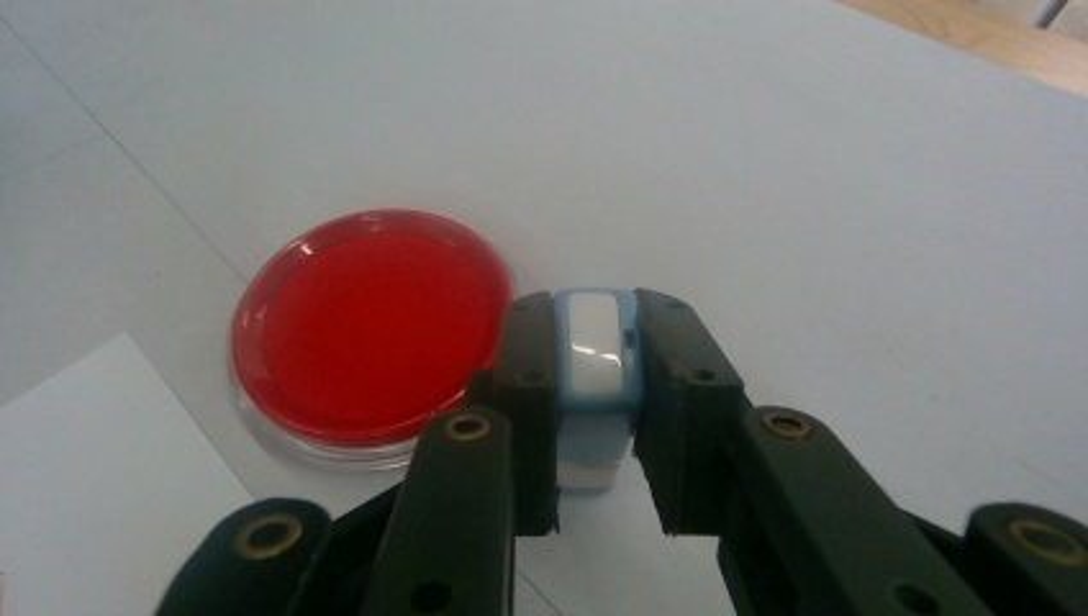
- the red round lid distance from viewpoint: 15.1cm
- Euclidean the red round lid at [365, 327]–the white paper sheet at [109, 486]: 7.3cm
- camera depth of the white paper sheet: 13.8cm
